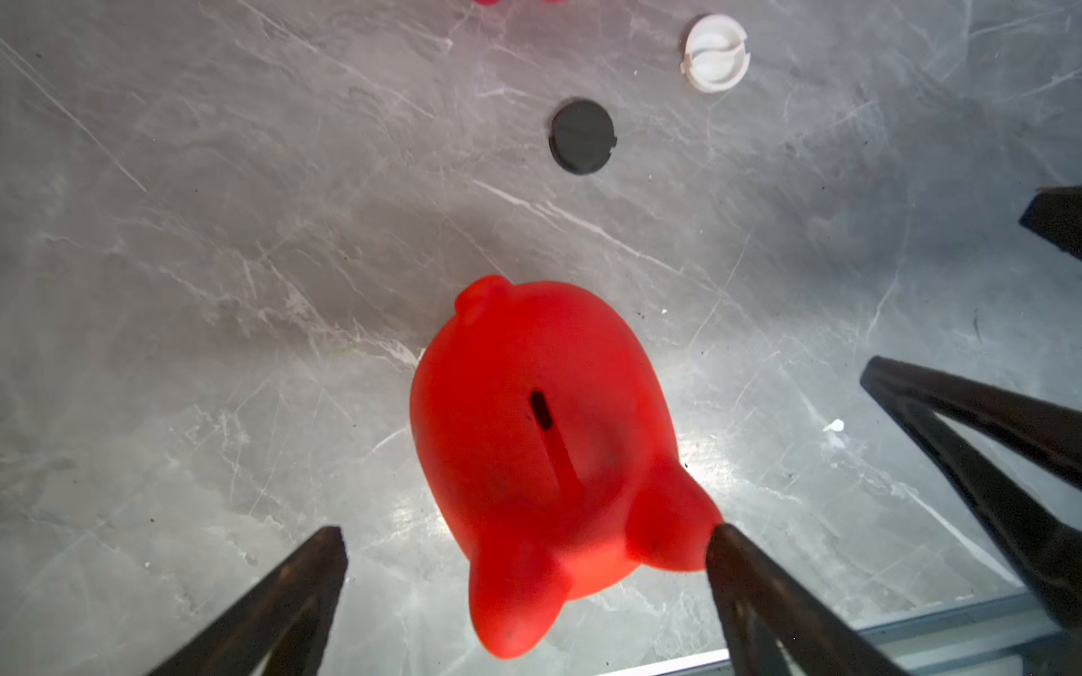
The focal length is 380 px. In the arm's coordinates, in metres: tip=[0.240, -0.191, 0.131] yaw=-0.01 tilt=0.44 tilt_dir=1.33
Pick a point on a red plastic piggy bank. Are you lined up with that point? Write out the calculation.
Red plastic piggy bank: at (568, 498)
Going straight down, the gripper lands at: (524, 512)
Error right in the picture ~ 0.013 m
Error up in the picture ~ 0.003 m
Picture right, in the arm's axes = (cos(yaw), sin(yaw)) = (cos(-0.01), sin(-0.01)) = (1.000, -0.010)
Picture up, in the arm's axes = (-sin(yaw), cos(yaw)) = (0.010, 1.000)
Move = error right * picture right + error up * picture up = 0.013 * (1.000, -0.010) + 0.003 * (0.010, 1.000) = (0.013, 0.003) m
Goal = tip + move = (0.240, -0.191) + (0.013, 0.003) = (0.253, -0.188) m
Length of the move = sqrt(0.013**2 + 0.003**2) = 0.013 m
Lined up (within 0.02 m)? 0.013 < 0.02, so yes
